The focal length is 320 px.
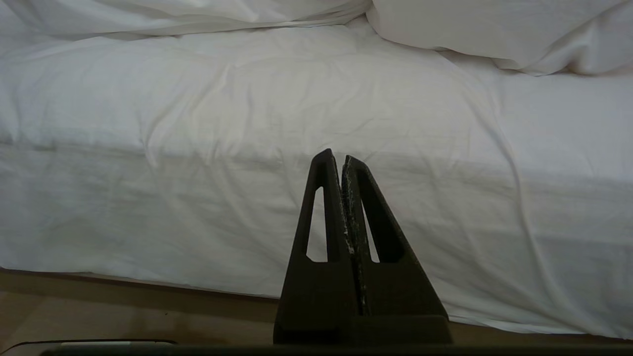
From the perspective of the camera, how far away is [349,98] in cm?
32.0

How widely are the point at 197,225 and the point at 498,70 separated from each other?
38.9 centimetres

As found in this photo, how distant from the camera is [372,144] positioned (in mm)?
302

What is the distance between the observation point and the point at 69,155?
0.346 m

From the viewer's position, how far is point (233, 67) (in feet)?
1.248

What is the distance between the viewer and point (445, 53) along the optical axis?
1.275 ft

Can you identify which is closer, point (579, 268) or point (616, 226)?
point (616, 226)

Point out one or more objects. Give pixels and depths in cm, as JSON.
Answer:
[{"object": "sheet", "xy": [197, 197], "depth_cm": 34.4}, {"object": "tan floor", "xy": [123, 317], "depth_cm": 73.6}]

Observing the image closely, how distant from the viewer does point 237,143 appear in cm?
31.4

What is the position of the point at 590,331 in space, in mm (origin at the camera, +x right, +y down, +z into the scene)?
(315, 174, 366)

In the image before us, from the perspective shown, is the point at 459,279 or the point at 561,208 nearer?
the point at 561,208

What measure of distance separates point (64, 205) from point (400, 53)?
450 mm

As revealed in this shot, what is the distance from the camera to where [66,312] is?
748mm

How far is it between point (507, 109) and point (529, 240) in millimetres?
131

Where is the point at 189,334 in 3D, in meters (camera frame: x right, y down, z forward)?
(-0.282, 0.343, 0.709)

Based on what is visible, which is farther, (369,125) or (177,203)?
(177,203)

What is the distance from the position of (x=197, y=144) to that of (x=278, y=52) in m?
0.173

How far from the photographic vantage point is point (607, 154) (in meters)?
0.287
